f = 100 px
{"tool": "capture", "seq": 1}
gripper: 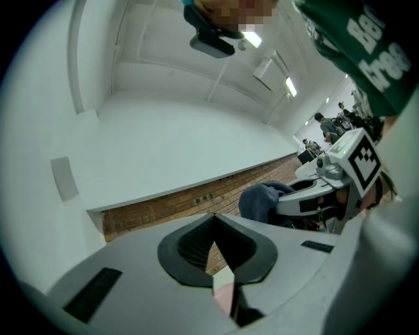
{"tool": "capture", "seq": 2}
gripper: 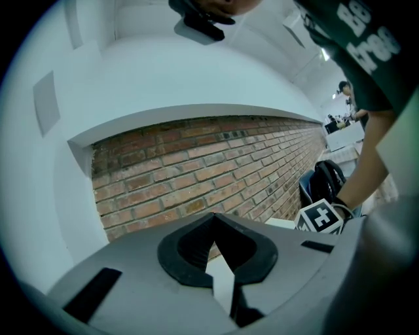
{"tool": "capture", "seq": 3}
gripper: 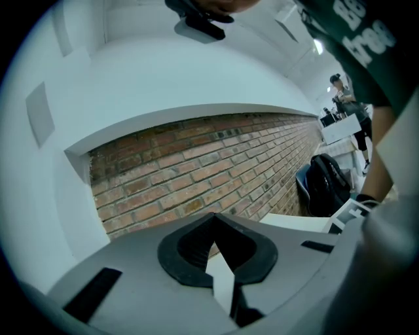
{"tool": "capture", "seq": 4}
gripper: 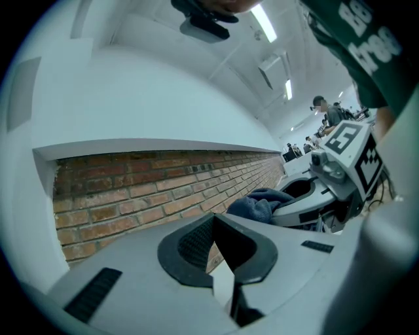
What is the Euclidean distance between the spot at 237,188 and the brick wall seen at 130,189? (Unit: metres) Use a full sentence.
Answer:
The estimated distance from the brick wall seen at 130,189 to the spot at 237,188 is 0.712 metres.
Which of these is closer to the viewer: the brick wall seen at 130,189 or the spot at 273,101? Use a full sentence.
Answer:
From the camera's viewpoint, the closer of the brick wall seen at 130,189 and the spot at 273,101 is the brick wall seen at 130,189.
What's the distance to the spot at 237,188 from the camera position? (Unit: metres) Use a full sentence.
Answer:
From where the picture was taken, the spot at 237,188 is about 0.776 metres away.
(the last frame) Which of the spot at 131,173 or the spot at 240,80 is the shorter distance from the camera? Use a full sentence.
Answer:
Checking the spot at 131,173 against the spot at 240,80, the one with less depth is the spot at 131,173.
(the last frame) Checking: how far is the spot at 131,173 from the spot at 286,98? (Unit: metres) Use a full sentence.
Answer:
Taking depth into account, the spot at 131,173 and the spot at 286,98 are 3.971 metres apart.
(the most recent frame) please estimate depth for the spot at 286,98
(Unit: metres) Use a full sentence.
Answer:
Measured from the camera, the spot at 286,98 is 2.260 metres away.
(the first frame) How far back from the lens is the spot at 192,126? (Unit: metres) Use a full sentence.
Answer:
From where the picture was taken, the spot at 192,126 is about 1.188 metres away.
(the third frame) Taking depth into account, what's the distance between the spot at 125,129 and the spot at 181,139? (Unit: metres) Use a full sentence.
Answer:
The Euclidean distance from the spot at 125,129 to the spot at 181,139 measures 0.253 metres.
